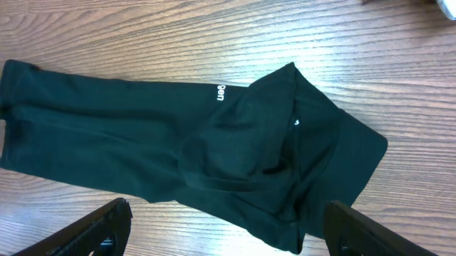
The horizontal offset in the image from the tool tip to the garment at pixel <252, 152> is 33mm right.
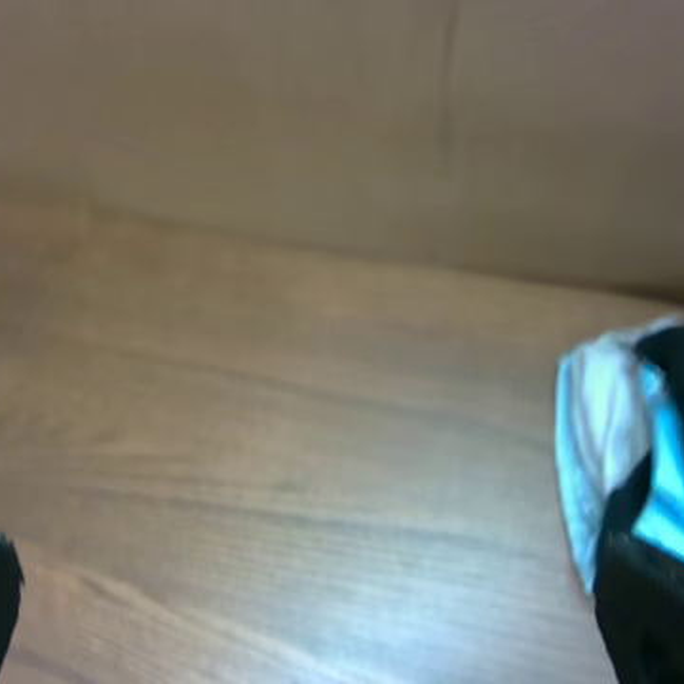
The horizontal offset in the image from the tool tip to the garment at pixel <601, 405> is 219mm right.
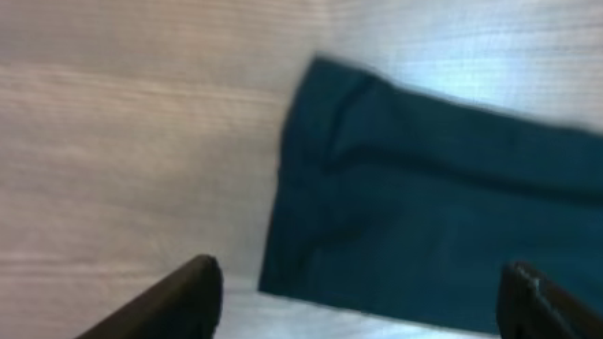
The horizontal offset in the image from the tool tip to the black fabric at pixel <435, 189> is 65mm right.
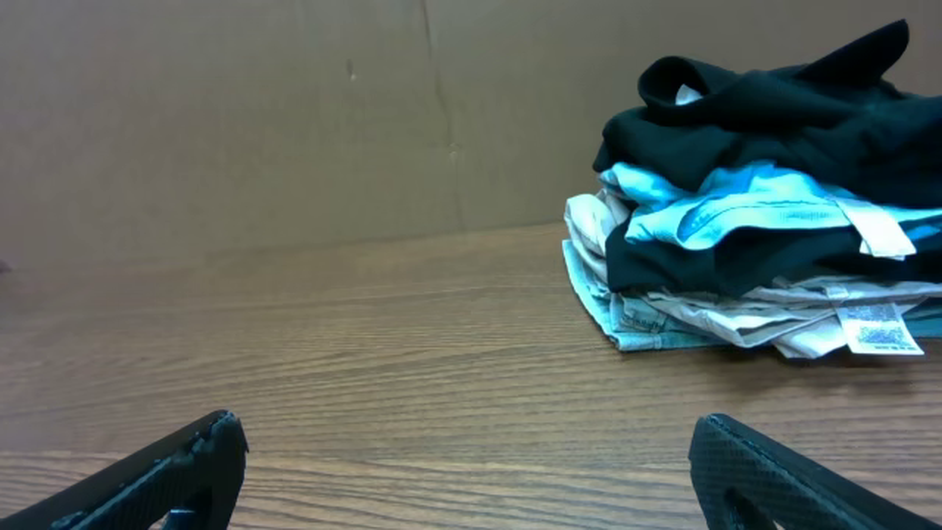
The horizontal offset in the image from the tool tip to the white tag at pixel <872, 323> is 256mm right.
